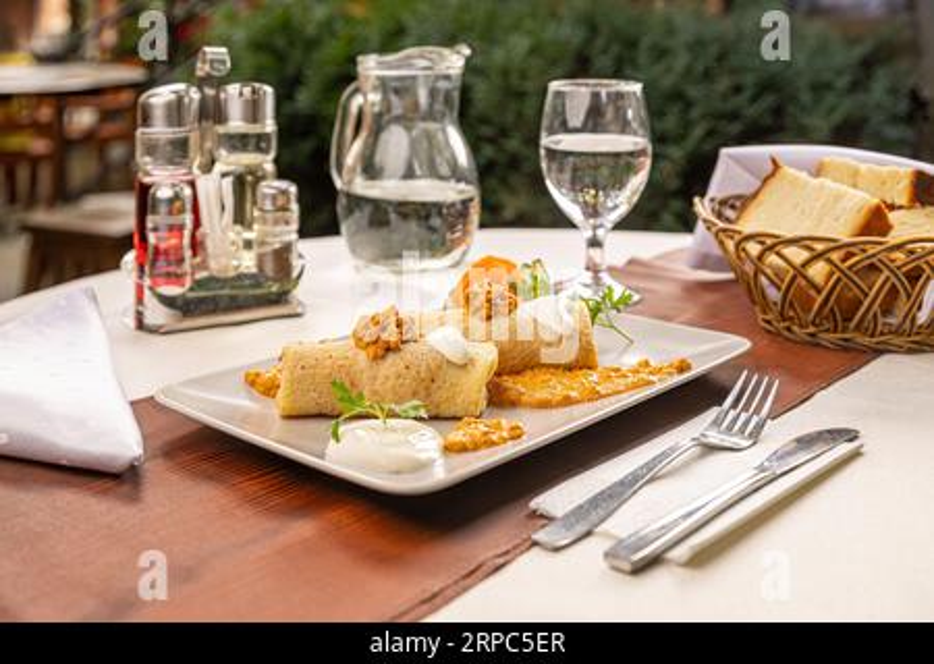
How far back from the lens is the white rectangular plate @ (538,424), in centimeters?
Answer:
104.0 cm.
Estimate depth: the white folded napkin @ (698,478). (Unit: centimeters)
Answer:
99.6 cm.
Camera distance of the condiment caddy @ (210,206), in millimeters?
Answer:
1302 mm.
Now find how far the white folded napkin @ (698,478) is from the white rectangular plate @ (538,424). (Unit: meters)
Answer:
0.095 m.
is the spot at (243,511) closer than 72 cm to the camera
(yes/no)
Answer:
No.
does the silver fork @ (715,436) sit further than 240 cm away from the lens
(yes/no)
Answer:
No.
